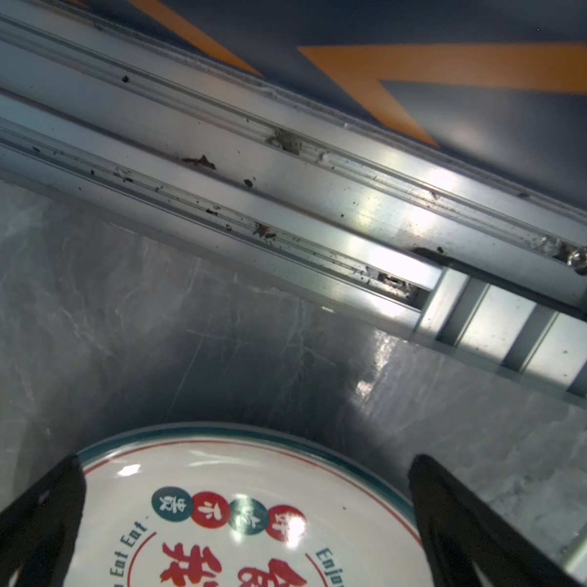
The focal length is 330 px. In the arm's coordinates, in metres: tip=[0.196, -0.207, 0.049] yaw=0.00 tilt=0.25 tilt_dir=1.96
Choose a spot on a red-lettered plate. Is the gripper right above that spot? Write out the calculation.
Red-lettered plate: pixel (246, 529)
Going straight down, the gripper lands at: (260, 391)
Error right in the image ≈ -0.005 m
Error up in the image ≈ -0.057 m
Image right, in the arm's axes = (cos(yaw), sin(yaw)) = (cos(0.00), sin(0.00)) = (1.000, 0.000)
Image up, in the arm's axes = (-sin(yaw), cos(yaw)) = (0.000, 1.000)
Move = error right · image right + error up · image up = -0.005 · (1.000, 0.000) + (-0.057) · (0.000, 1.000) = (-0.005, -0.057) m
Goal = tip + move = (0.196, -0.207) + (-0.005, -0.057) = (0.191, -0.264) m
Length of the move = √((-0.005)² + (-0.057)²) = 0.057 m
Lined up (within 0.02 m)? 0.057 ≥ 0.02, so no
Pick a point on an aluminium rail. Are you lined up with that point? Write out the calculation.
Aluminium rail: pixel (246, 168)
Going straight down, the gripper lands at: (260, 391)
Error right in the image ≈ -0.006 m
Error up in the image ≈ 0.083 m
Image right, in the arm's axes = (cos(yaw), sin(yaw)) = (cos(0.00), sin(0.00)) = (1.000, 0.000)
Image up, in the arm's axes = (-sin(yaw), cos(yaw)) = (0.000, 1.000)
Move = error right · image right + error up · image up = -0.006 · (1.000, 0.000) + 0.083 · (0.000, 1.000) = (-0.006, 0.083) m
Goal = tip + move = (0.196, -0.207) + (-0.006, 0.083) = (0.190, -0.124) m
Length of the move = √((-0.006)² + 0.083²) = 0.083 m
Lined up (within 0.02 m)? 0.083 ≥ 0.02, so no
